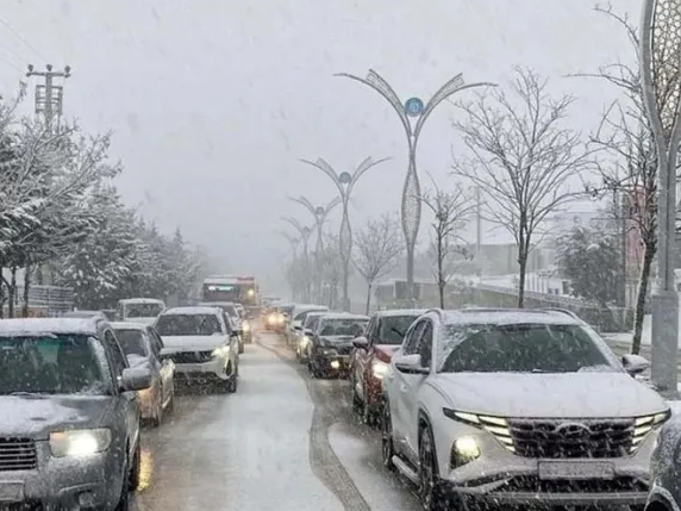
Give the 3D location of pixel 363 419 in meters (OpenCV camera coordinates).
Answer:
(0.33, 2.41, 15.91)

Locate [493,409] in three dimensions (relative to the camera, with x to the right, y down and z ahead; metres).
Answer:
(1.10, 1.11, 7.93)

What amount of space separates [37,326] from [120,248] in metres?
42.7

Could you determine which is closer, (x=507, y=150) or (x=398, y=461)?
(x=398, y=461)

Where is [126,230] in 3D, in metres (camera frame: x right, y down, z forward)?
(-10.44, -1.23, 52.42)

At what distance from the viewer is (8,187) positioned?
3055cm

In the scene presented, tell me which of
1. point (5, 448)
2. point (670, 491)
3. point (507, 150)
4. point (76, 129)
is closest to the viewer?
point (670, 491)

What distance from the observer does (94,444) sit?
23.9ft

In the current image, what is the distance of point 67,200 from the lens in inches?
1321

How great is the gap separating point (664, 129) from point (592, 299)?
123 feet

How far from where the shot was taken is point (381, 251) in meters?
75.8

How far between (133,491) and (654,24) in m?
10.0

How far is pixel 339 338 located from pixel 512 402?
1646 centimetres

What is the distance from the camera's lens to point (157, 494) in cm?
945

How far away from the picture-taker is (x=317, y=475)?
10.6 meters

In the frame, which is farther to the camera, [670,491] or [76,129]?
[76,129]

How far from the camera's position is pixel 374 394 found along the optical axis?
583 inches

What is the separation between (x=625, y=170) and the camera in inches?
1048

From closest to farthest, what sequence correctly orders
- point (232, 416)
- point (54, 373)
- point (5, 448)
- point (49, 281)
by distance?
point (5, 448) → point (54, 373) → point (232, 416) → point (49, 281)

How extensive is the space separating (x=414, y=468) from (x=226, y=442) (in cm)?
442

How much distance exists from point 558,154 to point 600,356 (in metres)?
20.4

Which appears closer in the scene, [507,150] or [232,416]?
[232,416]

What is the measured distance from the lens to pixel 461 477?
783 centimetres
